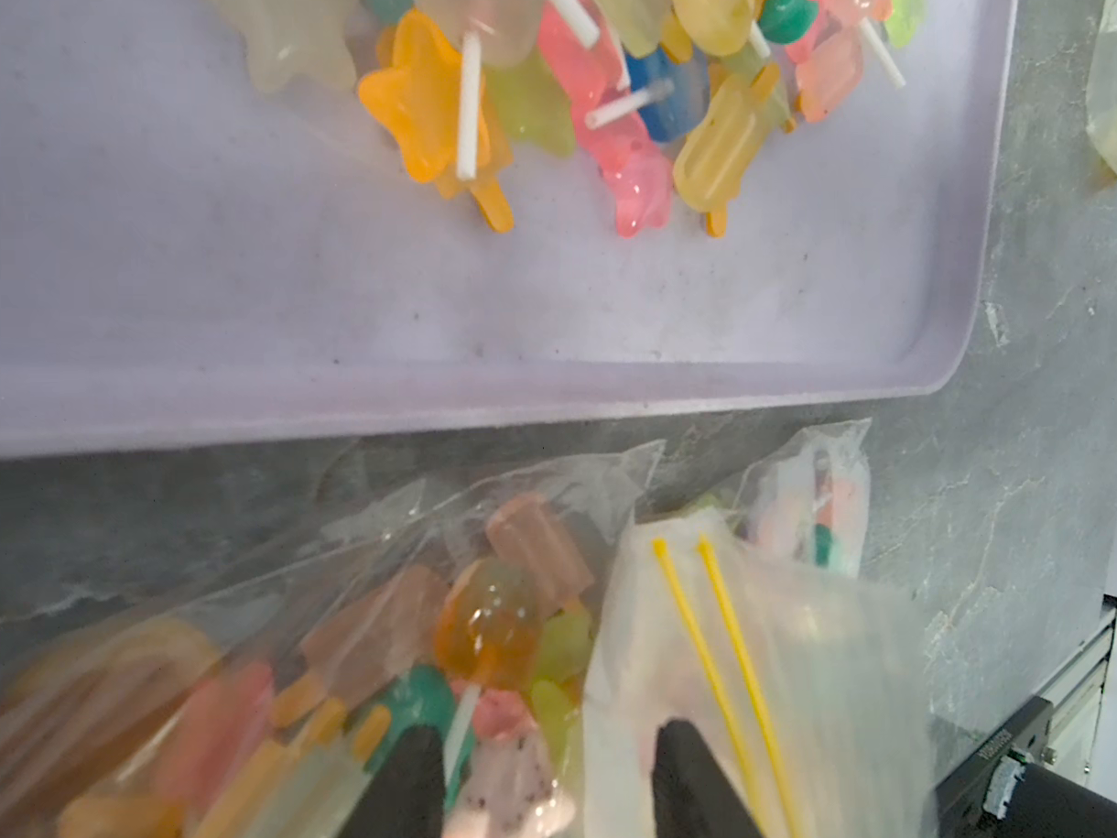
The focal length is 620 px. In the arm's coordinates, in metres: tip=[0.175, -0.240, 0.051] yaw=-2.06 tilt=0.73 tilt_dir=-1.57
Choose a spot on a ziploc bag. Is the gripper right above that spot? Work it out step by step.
Ziploc bag: at (103, 813)
Spot straight below the gripper: (461, 695)
Offset right in the picture ≈ -0.053 m
Offset up in the picture ≈ 0.001 m
Picture right, in the arm's axes = (cos(yaw), sin(yaw)) = (cos(-2.06), sin(-2.06)) = (-0.470, -0.883)
Picture up, in the arm's axes = (-sin(yaw), cos(yaw)) = (0.883, -0.470)
Move = offset right · picture right + offset up · picture up = -0.053 · (-0.470, -0.883) + 0.001 · (0.883, -0.470) = (0.026, 0.046) m
New position = tip + move = (0.175, -0.240) + (0.026, 0.046) = (0.201, -0.194) m
Length of the move = √(0.026² + 0.046²) = 0.053 m
Lined up (within 0.02 m)? 0.053 ≥ 0.02, so no
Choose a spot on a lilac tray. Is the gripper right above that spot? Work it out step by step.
Lilac tray: at (0, 237)
Spot straight below the gripper: (461, 695)
Offset right in the picture ≈ -0.057 m
Offset up in the picture ≈ 0.073 m
Picture right, in the arm's axes = (cos(yaw), sin(yaw)) = (cos(-2.06), sin(-2.06)) = (-0.470, -0.883)
Picture up, in the arm's axes = (-sin(yaw), cos(yaw)) = (0.883, -0.470)
Move = offset right · picture right + offset up · picture up = -0.057 · (-0.470, -0.883) + 0.073 · (0.883, -0.470) = (0.091, 0.016) m
New position = tip + move = (0.175, -0.240) + (0.091, 0.016) = (0.266, -0.224) m
Length of the move = √(0.091² + 0.016²) = 0.092 m
Lined up (within 0.02 m)? 0.092 ≥ 0.02, so no
